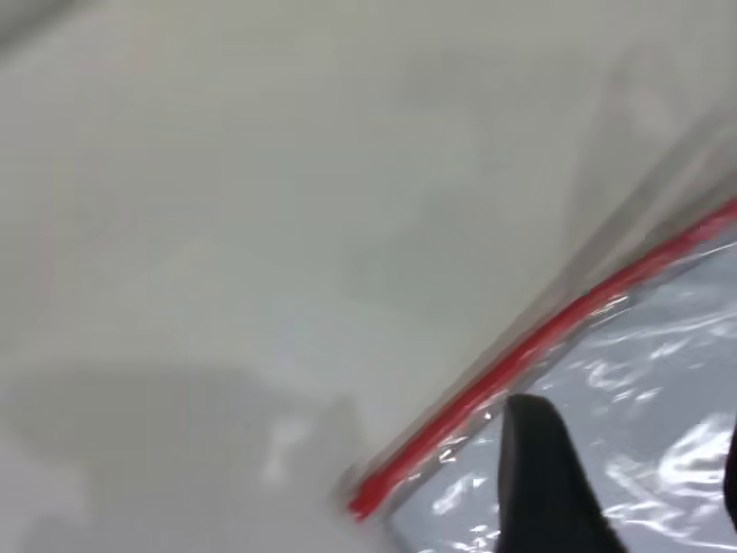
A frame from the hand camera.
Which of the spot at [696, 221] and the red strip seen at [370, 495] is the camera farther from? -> The spot at [696, 221] is the more distant one.
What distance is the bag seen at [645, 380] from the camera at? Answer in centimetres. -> The bag seen at [645, 380] sits about 32.8 cm away.
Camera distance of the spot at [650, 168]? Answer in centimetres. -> 33.4 cm, roughly.
